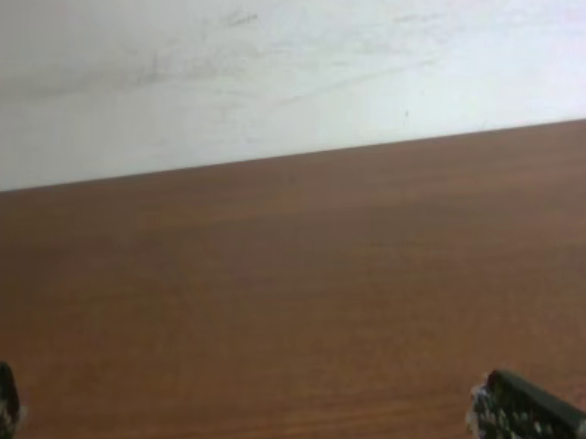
How far off is the point at x=85, y=223 from whoever took this picture? In centimetres, please. Return JSON.
=> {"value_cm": 53.0}
In this picture, how far from the camera is the point at x=326, y=190? In centimetres, please. Return JSON.
=> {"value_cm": 53.3}
I want to know how far the point at x=59, y=61 is from the camera. In centimetres, please. Return JSON.
=> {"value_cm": 56.1}
